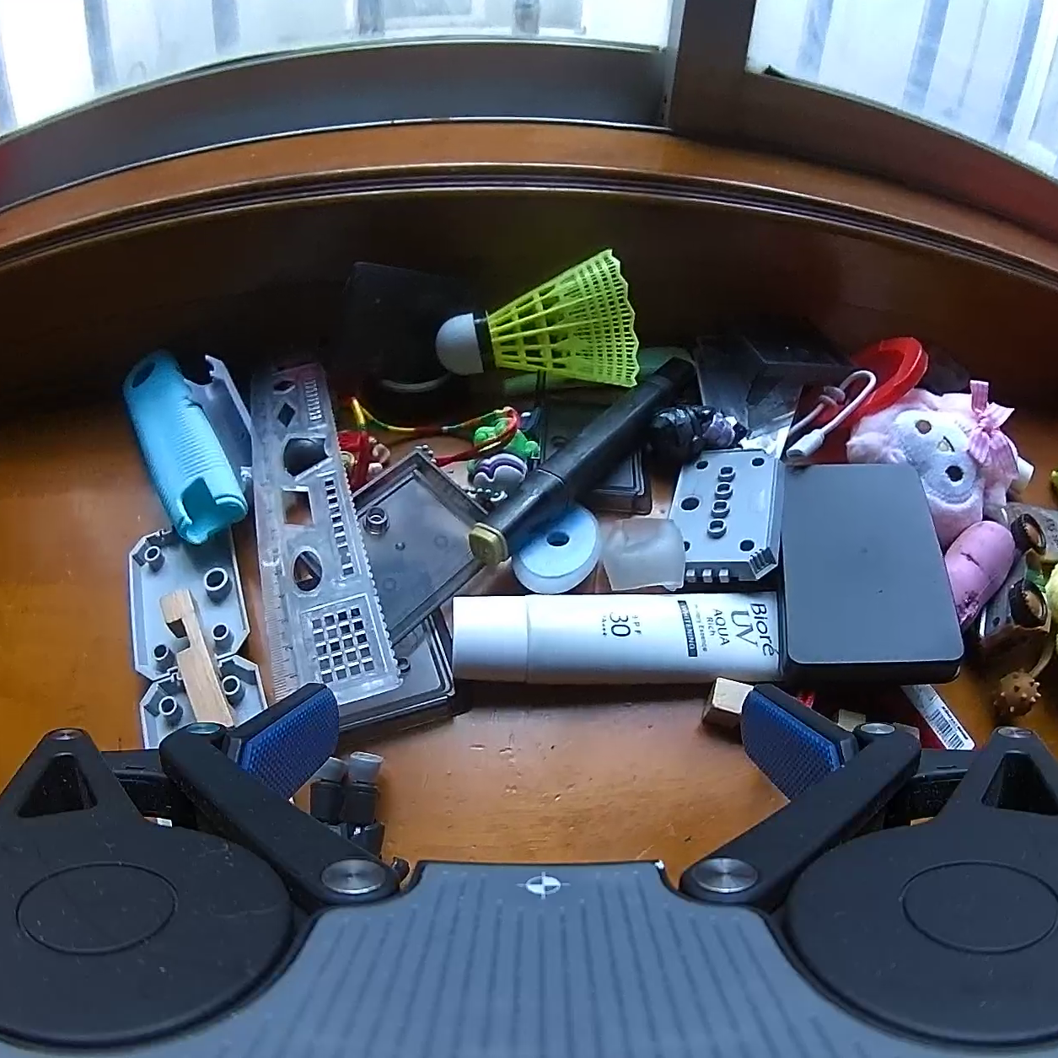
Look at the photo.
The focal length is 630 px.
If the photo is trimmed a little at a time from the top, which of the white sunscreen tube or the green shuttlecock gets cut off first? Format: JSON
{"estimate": "the green shuttlecock"}
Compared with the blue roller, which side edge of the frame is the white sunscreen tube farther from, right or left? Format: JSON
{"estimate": "left"}
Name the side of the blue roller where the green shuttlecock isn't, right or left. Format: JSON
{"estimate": "left"}
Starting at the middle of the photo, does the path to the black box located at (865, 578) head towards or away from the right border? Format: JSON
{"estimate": "towards"}
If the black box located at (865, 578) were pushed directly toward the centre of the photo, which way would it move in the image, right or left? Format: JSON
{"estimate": "left"}
